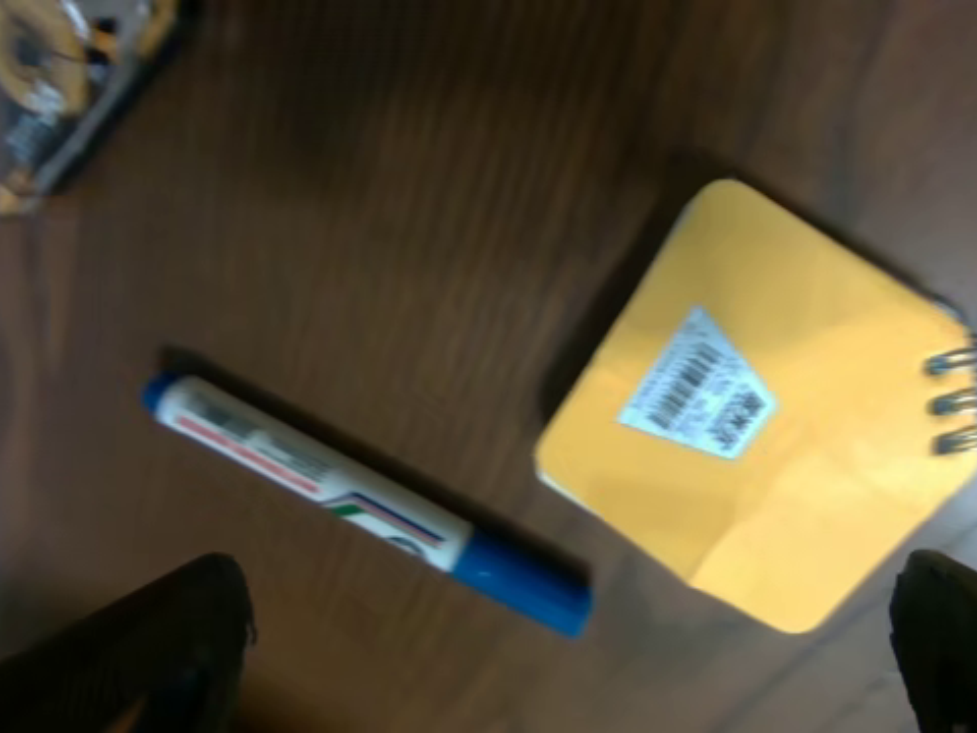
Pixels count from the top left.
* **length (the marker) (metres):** 0.14
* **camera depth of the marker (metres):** 0.18
